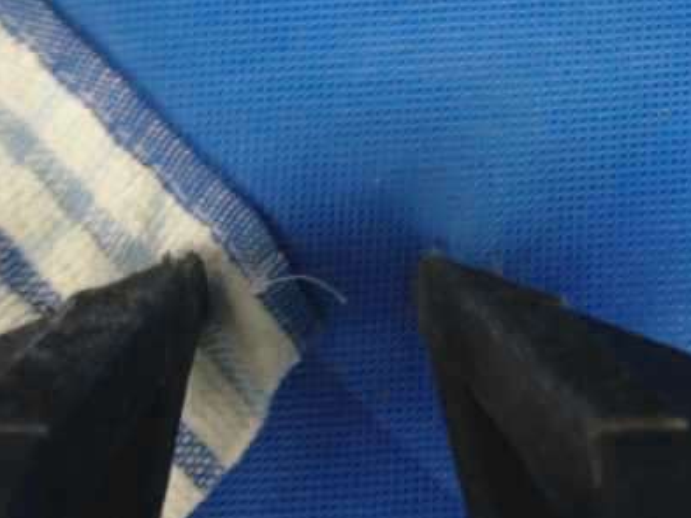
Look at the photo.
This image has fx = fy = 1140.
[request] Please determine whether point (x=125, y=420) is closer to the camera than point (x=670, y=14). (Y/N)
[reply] Y
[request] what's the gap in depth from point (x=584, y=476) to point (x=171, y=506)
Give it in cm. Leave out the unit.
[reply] 6.2
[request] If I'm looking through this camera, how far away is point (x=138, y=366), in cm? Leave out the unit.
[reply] 12.6
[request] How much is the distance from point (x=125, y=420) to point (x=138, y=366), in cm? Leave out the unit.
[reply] 0.6
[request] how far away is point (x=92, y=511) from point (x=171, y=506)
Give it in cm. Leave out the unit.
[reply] 4.5
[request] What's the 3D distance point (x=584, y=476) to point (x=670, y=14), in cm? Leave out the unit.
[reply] 9.4
